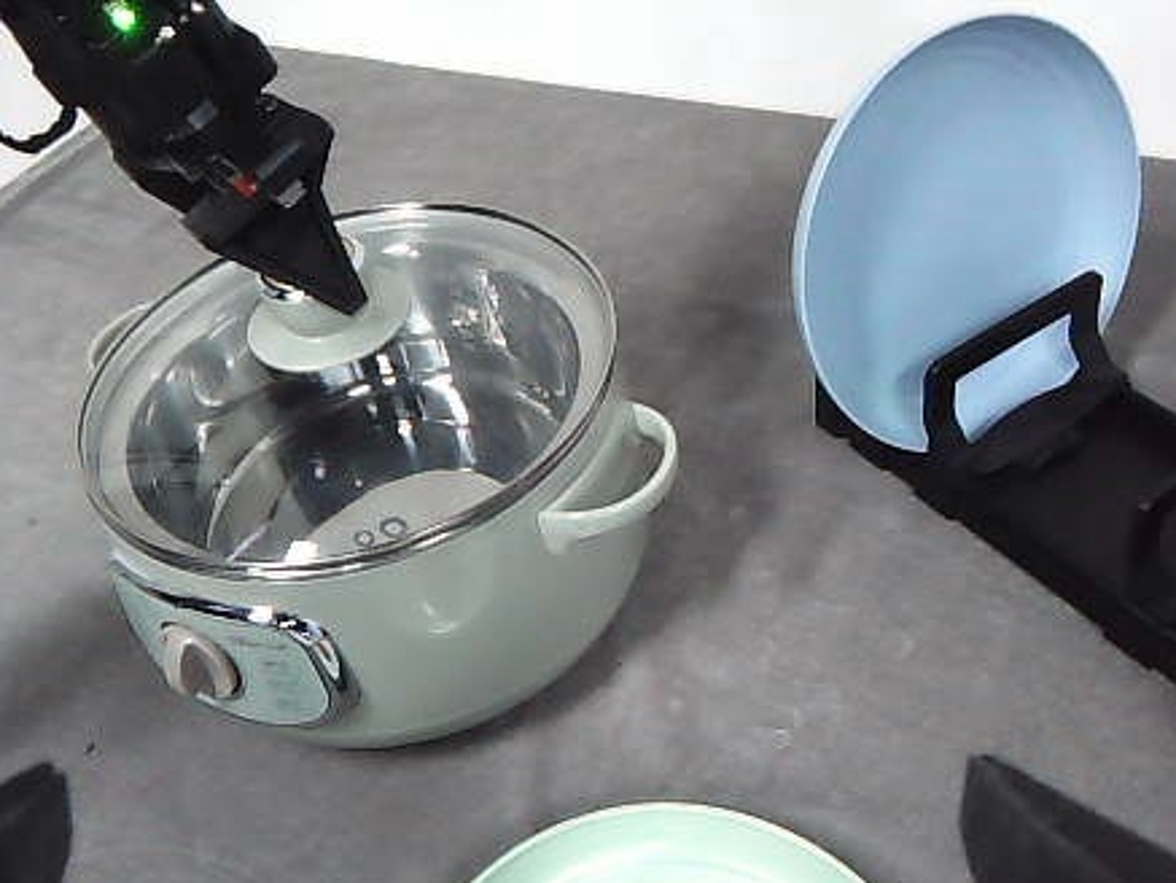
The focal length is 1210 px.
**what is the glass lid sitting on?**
The glass lid is on the pale green electric cooker.

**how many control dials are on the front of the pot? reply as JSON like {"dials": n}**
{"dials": 1}

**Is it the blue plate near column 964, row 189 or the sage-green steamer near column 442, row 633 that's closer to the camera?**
The sage-green steamer

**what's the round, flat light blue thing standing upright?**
a blue plate

